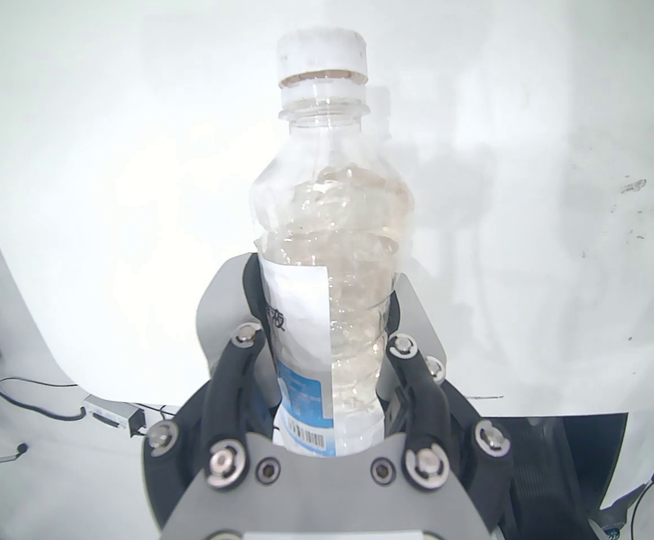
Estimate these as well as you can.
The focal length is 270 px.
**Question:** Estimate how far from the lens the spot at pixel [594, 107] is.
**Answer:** ~0.118 m

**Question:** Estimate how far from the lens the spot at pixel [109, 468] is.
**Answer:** ~1.388 m

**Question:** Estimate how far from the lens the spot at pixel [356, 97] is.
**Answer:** ~0.086 m

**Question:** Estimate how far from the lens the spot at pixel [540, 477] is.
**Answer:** ~0.485 m

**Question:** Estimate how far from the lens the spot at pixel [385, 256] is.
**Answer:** ~0.094 m

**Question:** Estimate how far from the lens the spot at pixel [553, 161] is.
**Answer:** ~0.129 m

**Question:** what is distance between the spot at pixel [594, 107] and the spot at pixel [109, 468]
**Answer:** ~2.203 m

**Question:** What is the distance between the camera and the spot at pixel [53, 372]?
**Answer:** ~1.362 m

